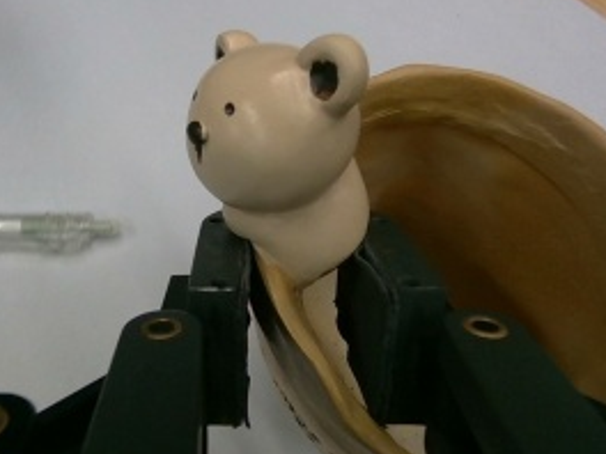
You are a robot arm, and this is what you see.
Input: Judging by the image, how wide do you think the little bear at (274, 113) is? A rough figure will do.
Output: Approximately 1 inch.
